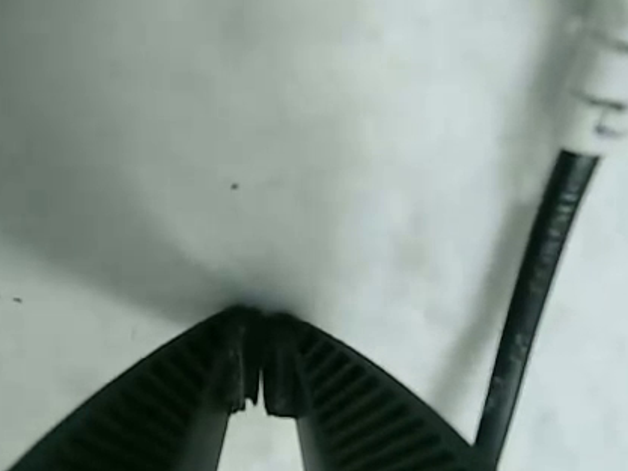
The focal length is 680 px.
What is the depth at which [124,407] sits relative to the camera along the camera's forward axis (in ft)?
0.338

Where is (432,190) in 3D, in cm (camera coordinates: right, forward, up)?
(2.5, 14.7, 1.0)

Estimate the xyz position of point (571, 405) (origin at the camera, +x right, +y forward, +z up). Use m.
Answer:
(0.068, 0.185, -0.045)

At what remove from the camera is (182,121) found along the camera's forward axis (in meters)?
0.139

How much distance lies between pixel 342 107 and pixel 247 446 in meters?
0.099

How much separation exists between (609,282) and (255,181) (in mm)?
83

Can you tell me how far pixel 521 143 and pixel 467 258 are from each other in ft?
0.100

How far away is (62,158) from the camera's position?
0.145m

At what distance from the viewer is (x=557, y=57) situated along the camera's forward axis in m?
0.129

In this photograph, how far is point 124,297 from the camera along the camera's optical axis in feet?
0.548

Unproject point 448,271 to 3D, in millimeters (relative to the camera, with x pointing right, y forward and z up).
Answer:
(31, 160, -8)

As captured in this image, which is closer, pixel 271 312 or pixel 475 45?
pixel 475 45

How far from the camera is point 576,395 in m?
0.183

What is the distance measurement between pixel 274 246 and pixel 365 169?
0.028m

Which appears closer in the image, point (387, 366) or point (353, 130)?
point (353, 130)

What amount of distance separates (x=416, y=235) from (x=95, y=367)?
0.092 metres

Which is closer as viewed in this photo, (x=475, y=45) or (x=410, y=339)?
(x=475, y=45)

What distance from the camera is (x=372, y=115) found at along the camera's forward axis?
13.7 centimetres

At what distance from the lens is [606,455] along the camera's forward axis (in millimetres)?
197

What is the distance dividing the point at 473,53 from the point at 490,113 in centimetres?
1.3

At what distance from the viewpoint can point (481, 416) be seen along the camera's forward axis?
0.178 m
